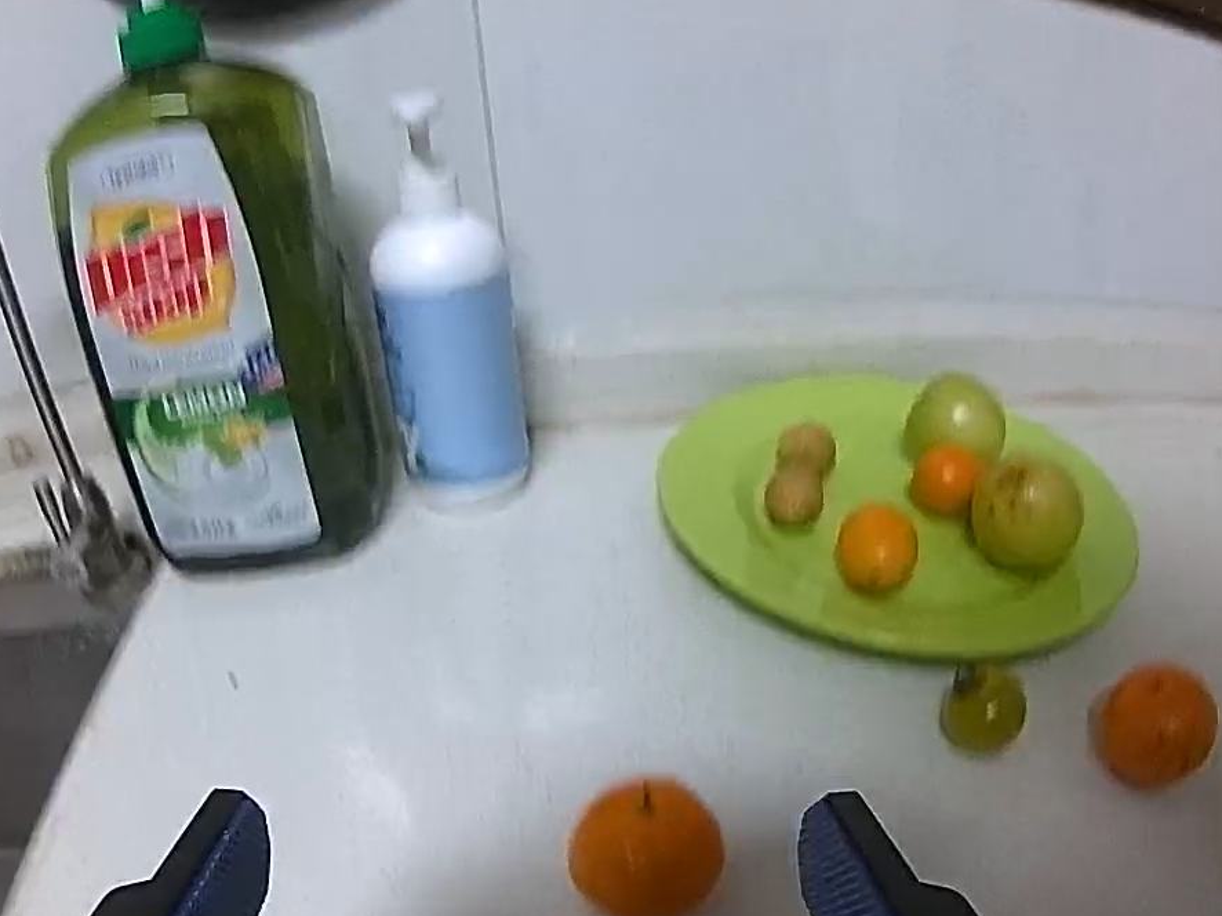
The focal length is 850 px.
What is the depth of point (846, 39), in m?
0.34
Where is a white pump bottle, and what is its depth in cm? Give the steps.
Pixel: (451, 334)
Edge pixels: (376, 306), (511, 284)
Span in pixels = √((511 - 376)² + (306 - 284)²) = 137 px
Actual span ≈ 5.7 cm
Depth = focal length × actual span / span in pixels = 850 × 5.7 / 137 = 35.4 cm
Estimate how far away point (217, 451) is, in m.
0.33
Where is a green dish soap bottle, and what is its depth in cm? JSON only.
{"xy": [214, 334], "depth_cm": 29.7}
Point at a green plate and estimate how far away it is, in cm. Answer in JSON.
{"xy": [1090, 589], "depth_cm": 28.2}
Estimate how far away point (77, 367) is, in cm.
42.0
